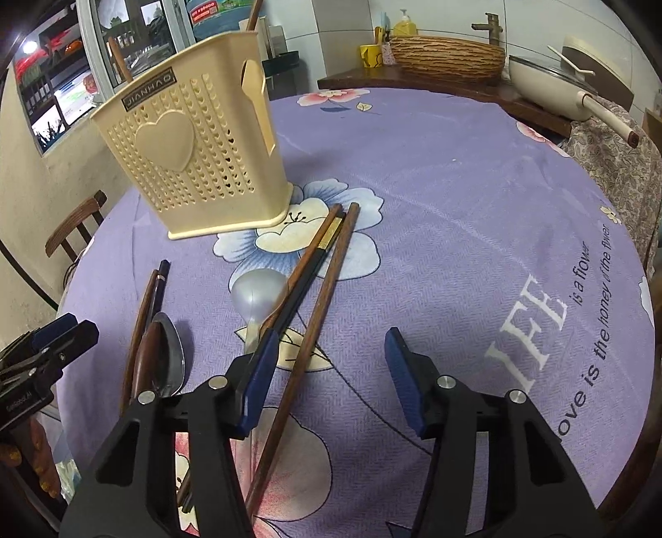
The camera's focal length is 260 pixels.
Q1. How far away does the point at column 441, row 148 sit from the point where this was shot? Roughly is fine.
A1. 0.25 m

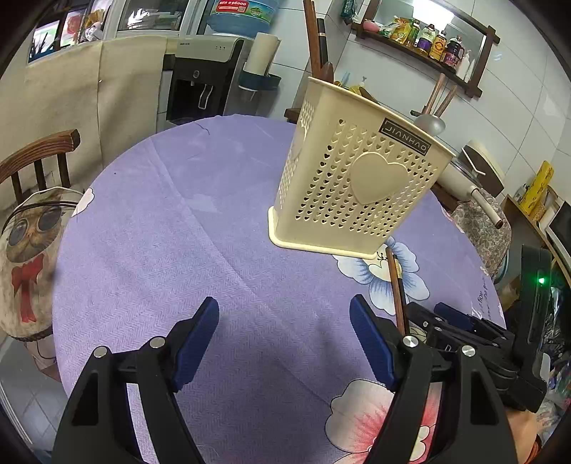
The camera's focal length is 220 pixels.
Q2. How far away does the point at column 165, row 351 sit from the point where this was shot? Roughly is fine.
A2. 0.07 m

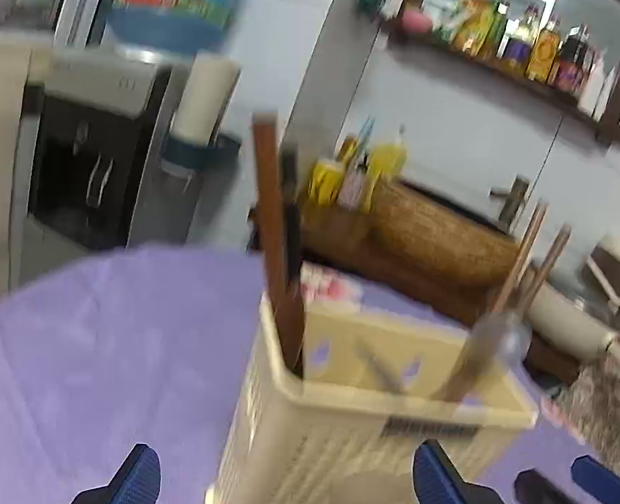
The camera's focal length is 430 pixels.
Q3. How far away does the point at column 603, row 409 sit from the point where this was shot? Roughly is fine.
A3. 0.71 m

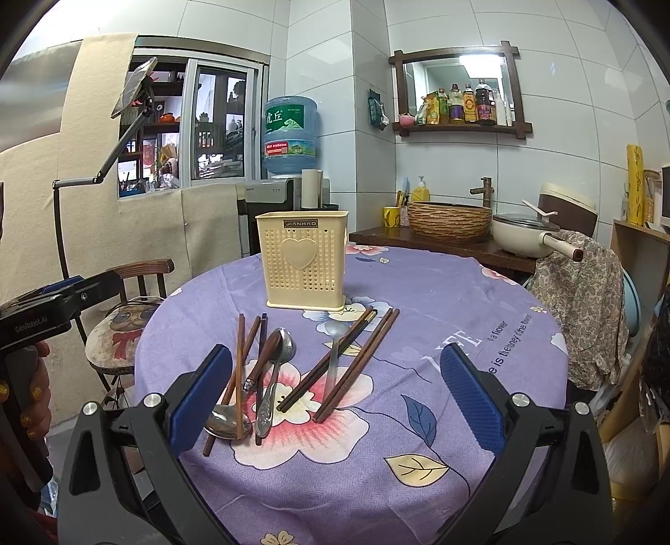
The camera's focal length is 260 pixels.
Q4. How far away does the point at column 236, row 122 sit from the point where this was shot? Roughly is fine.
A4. 1.19 m

